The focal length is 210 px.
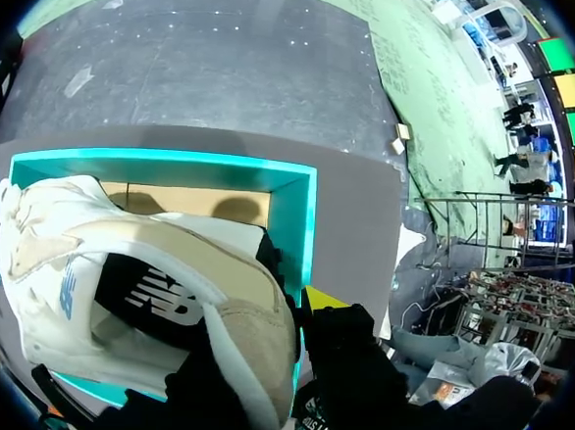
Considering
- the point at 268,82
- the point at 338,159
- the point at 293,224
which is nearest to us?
the point at 293,224

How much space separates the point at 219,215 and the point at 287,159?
0.130 meters

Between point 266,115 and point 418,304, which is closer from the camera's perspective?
point 266,115

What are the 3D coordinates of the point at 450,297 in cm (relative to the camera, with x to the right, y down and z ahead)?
(188.1, 95.5, 170.6)

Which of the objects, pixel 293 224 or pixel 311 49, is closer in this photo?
pixel 293 224

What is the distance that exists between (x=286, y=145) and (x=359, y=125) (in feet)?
3.880

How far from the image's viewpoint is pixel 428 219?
152.0 cm

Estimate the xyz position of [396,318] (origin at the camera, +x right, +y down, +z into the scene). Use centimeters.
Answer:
(93.3, 88.9, 143.7)

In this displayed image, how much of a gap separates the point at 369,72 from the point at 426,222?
1.347 metres

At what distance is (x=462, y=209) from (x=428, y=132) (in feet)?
3.225

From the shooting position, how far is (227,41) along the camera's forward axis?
0.956 meters

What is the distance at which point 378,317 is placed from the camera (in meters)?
0.384

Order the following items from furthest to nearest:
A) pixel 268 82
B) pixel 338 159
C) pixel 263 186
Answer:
pixel 268 82 > pixel 338 159 > pixel 263 186

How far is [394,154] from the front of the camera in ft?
4.476

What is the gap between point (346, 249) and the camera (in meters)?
0.346

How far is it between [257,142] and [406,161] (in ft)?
5.002

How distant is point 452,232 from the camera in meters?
1.667

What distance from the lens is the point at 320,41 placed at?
117.0 centimetres

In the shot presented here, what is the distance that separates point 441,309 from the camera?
1.670 meters

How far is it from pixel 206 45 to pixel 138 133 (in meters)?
1.206

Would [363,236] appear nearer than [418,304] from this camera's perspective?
Yes

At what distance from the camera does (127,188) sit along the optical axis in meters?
0.228

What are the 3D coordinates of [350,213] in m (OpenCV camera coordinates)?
(0.108, -0.003, 0.346)
